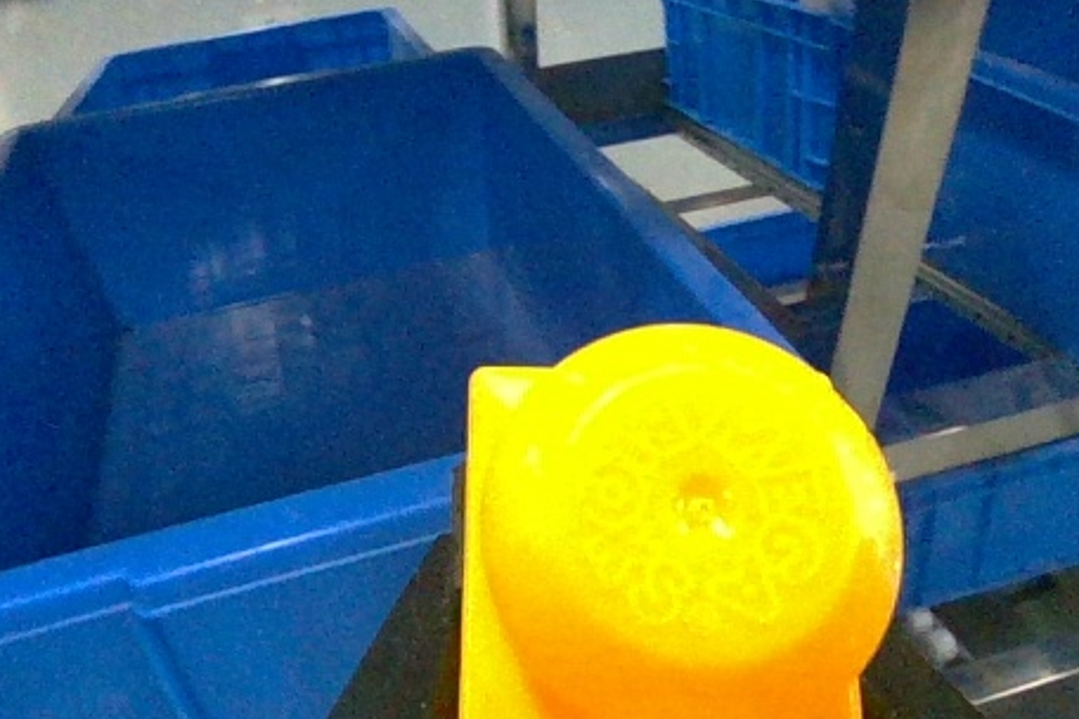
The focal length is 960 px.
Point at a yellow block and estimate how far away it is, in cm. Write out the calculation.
Position in the image: (675, 599)
Opposite edges: (463, 610), (889, 626)
Span in the image = √((889 - 463)² + (626 - 610)²) = 426 px
True span ≈ 3.0 cm
Depth = focal length · true span / span in the image = 960 · 3.0 / 426 = 6.8 cm
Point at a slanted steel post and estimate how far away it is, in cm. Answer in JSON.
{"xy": [921, 81], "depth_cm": 40.9}
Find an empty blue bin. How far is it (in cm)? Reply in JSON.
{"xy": [202, 386], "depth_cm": 68.7}
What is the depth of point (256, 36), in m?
1.086
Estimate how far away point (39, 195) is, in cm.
66.5
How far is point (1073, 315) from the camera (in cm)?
59.4
